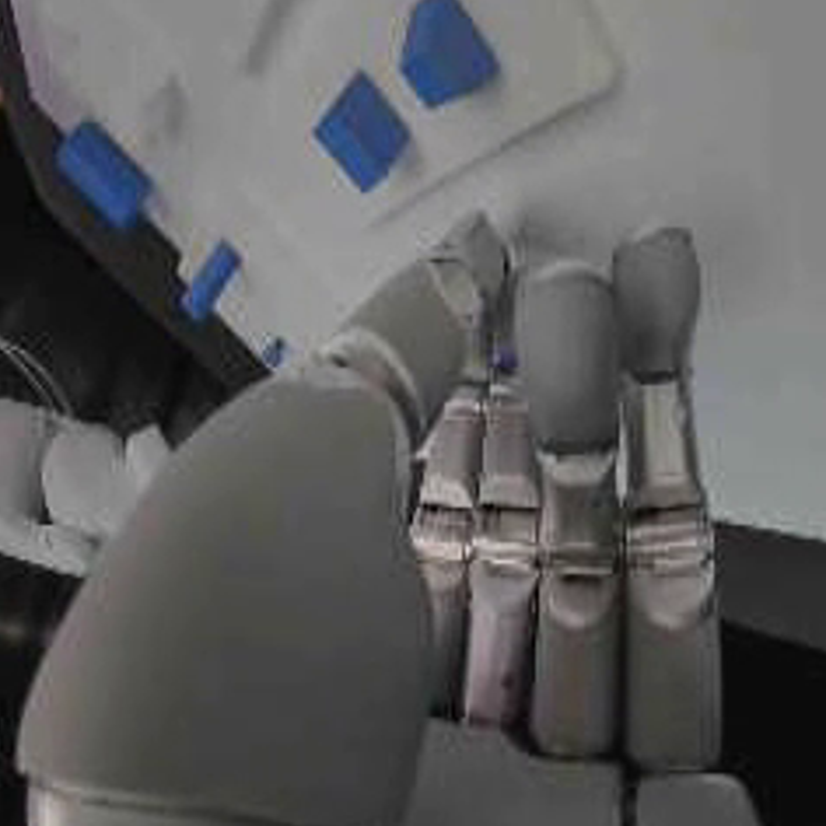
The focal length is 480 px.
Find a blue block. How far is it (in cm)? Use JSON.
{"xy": [446, 54], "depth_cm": 8.4}
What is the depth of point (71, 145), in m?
0.242
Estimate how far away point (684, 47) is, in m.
0.070
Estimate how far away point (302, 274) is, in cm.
23.7
